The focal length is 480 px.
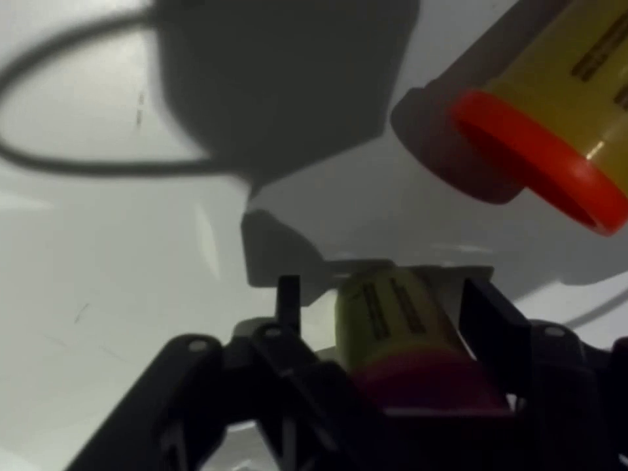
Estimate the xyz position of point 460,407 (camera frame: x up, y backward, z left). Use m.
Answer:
(-0.040, -0.112, -0.034)

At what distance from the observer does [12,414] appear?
0.20m

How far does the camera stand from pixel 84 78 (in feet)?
0.44

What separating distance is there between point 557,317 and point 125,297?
16.7 cm

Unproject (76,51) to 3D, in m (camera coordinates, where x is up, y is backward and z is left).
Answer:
(0.051, -0.131, 0.066)

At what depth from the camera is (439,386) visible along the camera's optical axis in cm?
11.7

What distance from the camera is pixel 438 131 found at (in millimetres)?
150

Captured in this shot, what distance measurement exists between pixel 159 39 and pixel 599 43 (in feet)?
0.35

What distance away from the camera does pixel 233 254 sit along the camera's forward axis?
0.17 m

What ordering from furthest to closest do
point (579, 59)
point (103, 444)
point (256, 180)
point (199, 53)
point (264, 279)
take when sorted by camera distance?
point (264, 279)
point (256, 180)
point (199, 53)
point (579, 59)
point (103, 444)

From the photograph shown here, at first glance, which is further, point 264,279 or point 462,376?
point 264,279

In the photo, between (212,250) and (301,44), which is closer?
(301,44)

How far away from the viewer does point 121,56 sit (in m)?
0.13

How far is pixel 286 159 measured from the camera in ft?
0.50

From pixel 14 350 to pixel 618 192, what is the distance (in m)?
0.21

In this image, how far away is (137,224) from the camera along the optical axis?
160 millimetres

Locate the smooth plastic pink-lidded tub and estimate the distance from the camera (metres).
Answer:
[405, 340], 0.131 metres

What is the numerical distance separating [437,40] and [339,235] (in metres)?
0.07
